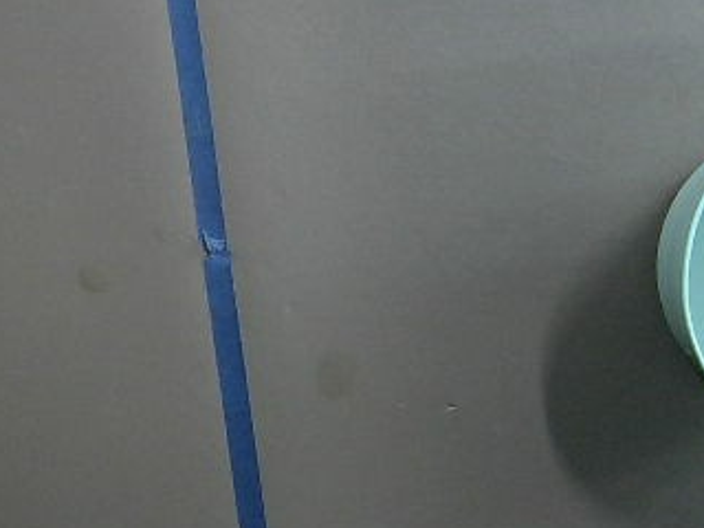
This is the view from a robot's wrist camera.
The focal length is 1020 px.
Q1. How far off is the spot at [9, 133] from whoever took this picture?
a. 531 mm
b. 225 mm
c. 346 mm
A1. c. 346 mm

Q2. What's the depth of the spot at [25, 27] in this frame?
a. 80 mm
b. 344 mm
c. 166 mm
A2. b. 344 mm

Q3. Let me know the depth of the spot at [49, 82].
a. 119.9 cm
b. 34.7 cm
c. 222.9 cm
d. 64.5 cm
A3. b. 34.7 cm

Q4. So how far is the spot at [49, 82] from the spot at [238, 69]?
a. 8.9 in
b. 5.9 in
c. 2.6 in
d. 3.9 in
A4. c. 2.6 in

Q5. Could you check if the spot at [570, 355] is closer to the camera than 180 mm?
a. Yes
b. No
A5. b. No

